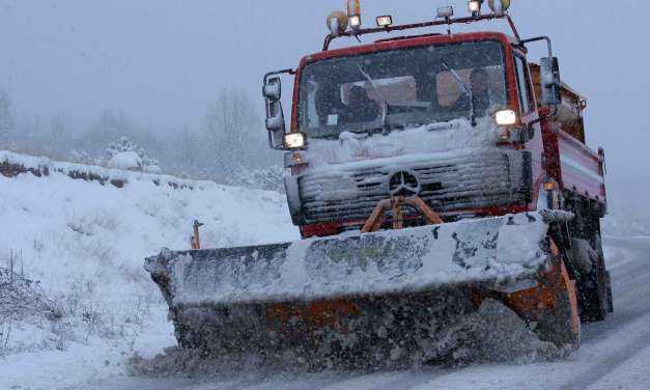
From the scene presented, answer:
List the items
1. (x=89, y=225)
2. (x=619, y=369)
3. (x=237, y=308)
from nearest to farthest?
1. (x=619, y=369)
2. (x=237, y=308)
3. (x=89, y=225)

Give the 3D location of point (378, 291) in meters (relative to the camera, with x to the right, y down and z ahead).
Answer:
(0.32, 0.58, 5.25)

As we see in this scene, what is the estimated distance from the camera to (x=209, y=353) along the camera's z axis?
6289mm

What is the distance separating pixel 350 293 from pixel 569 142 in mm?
4052

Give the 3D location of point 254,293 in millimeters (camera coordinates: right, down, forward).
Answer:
(-459, 637, 5676)

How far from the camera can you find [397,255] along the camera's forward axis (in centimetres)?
539

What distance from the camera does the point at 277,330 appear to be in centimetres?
595

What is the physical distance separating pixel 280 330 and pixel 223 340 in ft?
1.72

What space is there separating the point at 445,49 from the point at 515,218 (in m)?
2.23

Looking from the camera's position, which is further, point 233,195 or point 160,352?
point 233,195

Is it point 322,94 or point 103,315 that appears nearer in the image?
point 322,94

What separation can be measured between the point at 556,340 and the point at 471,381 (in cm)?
74

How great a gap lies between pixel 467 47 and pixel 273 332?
2747mm

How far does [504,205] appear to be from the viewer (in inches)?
248

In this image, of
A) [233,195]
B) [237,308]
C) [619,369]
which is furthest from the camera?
[233,195]

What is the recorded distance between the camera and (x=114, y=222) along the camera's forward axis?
16594 millimetres

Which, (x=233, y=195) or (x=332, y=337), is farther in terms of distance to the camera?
(x=233, y=195)

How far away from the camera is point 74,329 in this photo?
8.16m

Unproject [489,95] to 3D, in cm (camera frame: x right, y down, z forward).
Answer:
(126, -76, 666)

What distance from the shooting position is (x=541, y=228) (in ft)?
16.8

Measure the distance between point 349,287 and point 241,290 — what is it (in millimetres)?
842

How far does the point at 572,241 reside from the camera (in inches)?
321

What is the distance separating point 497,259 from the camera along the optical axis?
5102 mm
